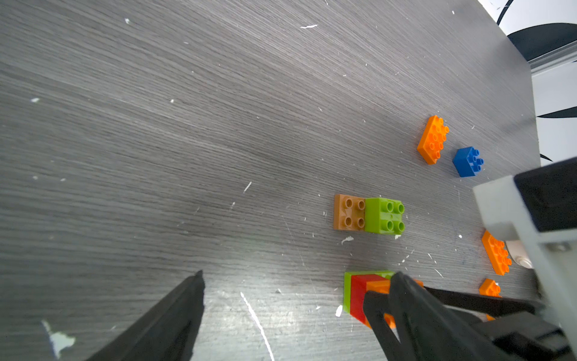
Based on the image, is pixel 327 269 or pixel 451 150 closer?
pixel 327 269

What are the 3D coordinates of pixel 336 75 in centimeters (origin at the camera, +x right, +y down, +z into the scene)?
(5.0, -10.4, 22.8)

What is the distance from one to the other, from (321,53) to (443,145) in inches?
9.32

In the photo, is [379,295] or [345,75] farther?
[345,75]

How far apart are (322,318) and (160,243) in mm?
147

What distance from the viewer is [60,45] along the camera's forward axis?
12.4 centimetres

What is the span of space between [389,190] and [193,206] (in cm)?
21.1

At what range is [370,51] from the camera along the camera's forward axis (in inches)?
10.24

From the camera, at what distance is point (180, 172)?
0.14 metres

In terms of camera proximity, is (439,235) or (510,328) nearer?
(510,328)

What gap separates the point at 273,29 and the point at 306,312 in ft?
0.81

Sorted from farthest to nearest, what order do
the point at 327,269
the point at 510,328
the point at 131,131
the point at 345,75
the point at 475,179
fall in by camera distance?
the point at 475,179 > the point at 345,75 > the point at 327,269 > the point at 131,131 > the point at 510,328

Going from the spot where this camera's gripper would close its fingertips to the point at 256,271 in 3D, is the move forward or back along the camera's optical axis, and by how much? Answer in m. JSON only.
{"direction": "forward", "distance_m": 0.065}

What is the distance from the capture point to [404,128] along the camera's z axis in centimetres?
27.2

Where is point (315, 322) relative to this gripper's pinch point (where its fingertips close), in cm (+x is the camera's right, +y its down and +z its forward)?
(2.0, 7.1, 8.2)

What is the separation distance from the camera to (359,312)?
178 mm

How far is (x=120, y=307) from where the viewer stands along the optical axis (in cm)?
12.1

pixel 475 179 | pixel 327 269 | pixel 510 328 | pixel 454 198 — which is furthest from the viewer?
pixel 475 179

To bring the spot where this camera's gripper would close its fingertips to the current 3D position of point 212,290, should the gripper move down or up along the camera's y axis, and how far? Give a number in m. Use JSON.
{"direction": "down", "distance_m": 0.028}

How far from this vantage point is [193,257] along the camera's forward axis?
142 millimetres

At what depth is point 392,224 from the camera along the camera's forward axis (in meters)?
0.19

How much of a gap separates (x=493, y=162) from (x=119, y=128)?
22.03 inches

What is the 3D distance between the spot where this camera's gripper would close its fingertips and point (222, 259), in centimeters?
7.6

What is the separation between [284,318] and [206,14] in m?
0.24

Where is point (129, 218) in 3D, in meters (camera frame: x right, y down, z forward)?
(-0.104, 0.027, 0.129)

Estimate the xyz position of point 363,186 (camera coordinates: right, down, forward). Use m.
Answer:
(0.079, 0.013, 0.224)

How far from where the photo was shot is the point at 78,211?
0.12m
